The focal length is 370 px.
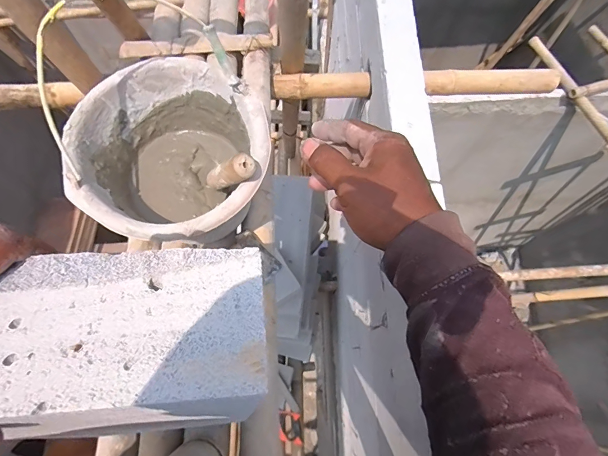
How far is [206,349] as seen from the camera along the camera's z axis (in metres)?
0.175

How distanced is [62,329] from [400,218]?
0.196 meters

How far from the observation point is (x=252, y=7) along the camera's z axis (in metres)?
0.859

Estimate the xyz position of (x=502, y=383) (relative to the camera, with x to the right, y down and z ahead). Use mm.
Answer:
(105, 83, 196)

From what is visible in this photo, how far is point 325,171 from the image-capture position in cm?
27.1

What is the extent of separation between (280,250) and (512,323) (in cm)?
129.5

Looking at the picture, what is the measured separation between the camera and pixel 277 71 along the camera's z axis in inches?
34.80

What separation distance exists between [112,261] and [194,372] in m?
0.072

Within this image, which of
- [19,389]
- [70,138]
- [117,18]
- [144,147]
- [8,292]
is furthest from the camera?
[117,18]

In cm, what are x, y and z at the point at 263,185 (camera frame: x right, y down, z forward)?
(-7.6, -8.0, 69.2)

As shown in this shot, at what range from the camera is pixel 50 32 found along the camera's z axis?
62.6cm

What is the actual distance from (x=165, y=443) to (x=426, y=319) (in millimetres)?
487

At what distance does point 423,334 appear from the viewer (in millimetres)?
227

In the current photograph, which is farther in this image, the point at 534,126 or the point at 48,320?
the point at 534,126

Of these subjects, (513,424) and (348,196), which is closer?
(513,424)

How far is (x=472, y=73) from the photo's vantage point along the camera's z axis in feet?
2.852

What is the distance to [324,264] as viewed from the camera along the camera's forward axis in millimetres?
1907

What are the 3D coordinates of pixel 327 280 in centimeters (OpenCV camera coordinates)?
(12.1, 26.9, 188.5)

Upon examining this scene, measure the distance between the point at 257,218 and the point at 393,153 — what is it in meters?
0.440

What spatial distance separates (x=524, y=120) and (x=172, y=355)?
273.7 centimetres

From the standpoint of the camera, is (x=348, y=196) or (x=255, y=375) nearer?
(x=255, y=375)

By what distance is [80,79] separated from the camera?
2.280 feet

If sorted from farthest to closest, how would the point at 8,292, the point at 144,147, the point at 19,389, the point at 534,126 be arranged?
the point at 534,126
the point at 144,147
the point at 8,292
the point at 19,389
